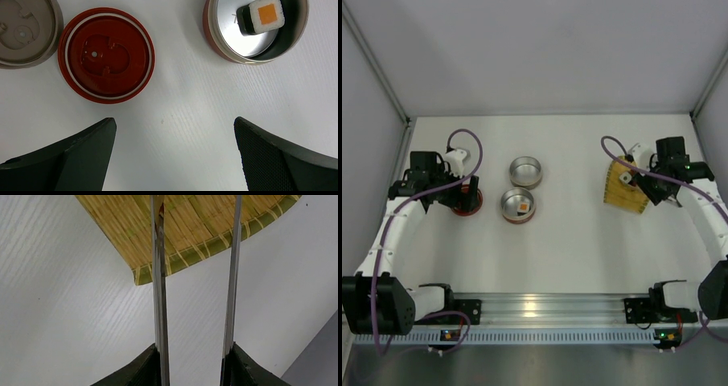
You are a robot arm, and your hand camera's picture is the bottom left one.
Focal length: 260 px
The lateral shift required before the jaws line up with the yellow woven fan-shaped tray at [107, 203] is 2.8 in to the left.
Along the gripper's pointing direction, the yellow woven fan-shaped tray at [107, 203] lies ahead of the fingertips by 4.8 in.
